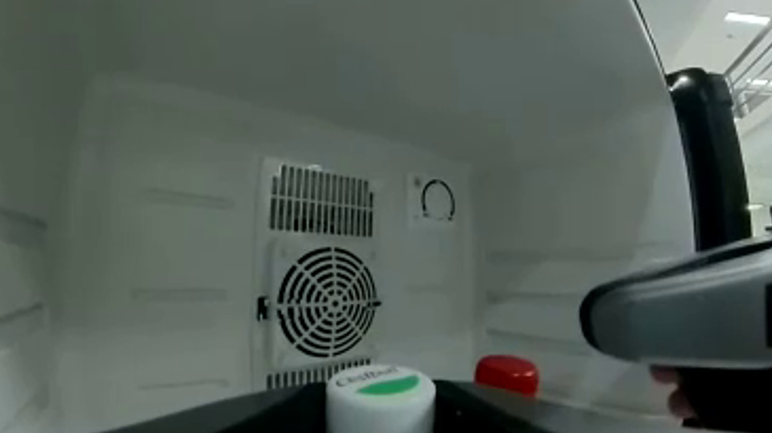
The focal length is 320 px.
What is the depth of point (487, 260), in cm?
32.1
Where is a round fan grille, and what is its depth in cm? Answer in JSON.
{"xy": [328, 294], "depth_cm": 21.8}
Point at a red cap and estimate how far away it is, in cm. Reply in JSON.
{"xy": [510, 372], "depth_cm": 13.6}
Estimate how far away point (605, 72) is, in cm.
16.6
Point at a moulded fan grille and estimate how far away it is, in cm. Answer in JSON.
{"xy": [309, 201], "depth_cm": 22.4}
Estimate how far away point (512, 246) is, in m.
0.300
